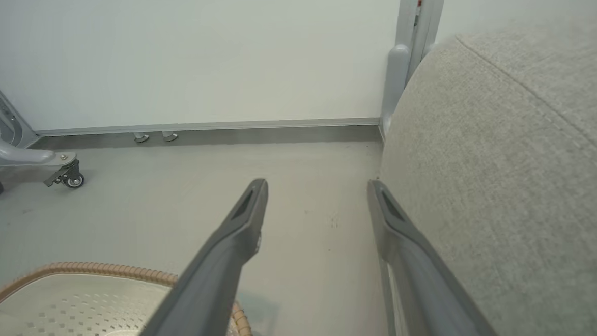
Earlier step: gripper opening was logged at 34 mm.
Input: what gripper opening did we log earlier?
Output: 34 mm
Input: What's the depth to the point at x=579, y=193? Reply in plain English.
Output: 81 millimeters.
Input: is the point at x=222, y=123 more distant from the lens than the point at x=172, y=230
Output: yes
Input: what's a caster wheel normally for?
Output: It lets a piece of furniture or equipment roll across the floor.
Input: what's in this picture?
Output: A wrist-camera view of a grey floor with a white panel at the back, a grey fabric-covered object on the right and part of a woven-rimmed basket at the lower left.
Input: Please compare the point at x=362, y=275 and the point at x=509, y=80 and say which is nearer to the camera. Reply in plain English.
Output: That would be the point at x=509, y=80.
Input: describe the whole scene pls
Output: Two grey gripper fingers reach in from the bottom over a plain grey floor. A large grey fabric-covered object fills the right side, and a pale perforated basket with a tan rim sits at the lower left. White panels stand along the back, with a wheeled metal leg at the left edge.
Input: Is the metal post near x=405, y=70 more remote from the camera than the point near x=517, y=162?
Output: yes
